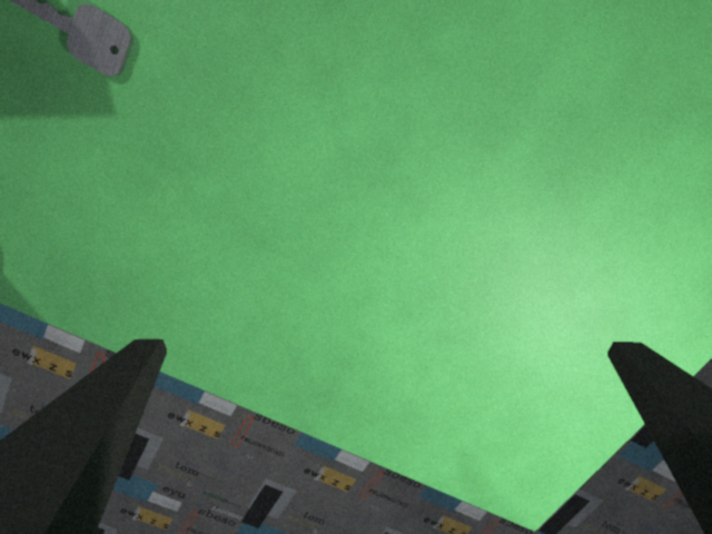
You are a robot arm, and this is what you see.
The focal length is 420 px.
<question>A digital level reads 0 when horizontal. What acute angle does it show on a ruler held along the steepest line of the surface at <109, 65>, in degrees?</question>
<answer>0</answer>
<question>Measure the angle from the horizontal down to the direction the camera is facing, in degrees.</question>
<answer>69</answer>
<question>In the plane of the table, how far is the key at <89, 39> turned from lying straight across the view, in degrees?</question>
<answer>30</answer>
